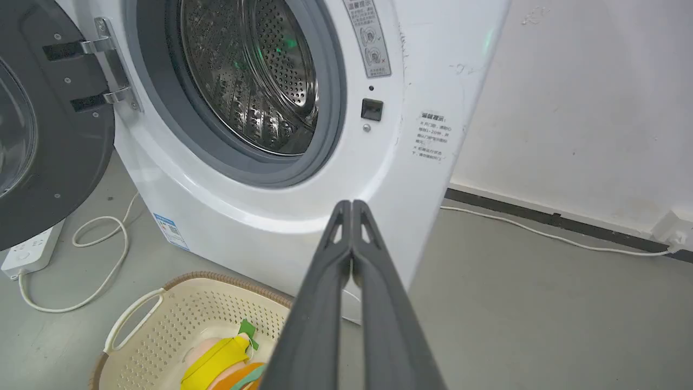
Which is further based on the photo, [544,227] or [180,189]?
[544,227]

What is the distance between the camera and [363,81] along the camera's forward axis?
0.272 metres

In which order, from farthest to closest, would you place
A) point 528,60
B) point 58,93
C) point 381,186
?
point 528,60 → point 58,93 → point 381,186

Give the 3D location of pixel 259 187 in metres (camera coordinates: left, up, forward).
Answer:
(0.143, 0.007, 0.440)

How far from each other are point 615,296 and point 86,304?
1.278m

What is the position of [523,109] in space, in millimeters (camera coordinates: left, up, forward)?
(-459, 212, 670)

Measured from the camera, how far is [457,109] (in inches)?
9.20

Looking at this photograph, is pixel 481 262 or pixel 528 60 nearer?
pixel 528 60

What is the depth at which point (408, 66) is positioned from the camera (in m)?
0.229

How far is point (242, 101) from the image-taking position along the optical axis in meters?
0.473

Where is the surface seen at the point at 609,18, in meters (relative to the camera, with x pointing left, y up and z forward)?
(-0.542, 0.357, 0.508)

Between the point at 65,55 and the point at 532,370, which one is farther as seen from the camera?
the point at 532,370

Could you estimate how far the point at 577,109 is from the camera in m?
0.620

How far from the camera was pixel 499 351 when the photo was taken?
0.540 m

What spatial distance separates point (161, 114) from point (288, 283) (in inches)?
15.25

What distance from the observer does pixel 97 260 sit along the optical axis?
2.213 feet

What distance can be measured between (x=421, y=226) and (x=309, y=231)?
7.02 inches

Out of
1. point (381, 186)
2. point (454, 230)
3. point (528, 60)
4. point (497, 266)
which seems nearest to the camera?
point (381, 186)

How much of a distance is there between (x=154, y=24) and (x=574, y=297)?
1.013 meters

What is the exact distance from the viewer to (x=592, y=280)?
2.172 feet

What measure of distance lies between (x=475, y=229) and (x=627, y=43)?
547 millimetres

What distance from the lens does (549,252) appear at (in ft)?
2.398

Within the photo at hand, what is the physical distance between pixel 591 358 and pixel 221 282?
2.532 feet
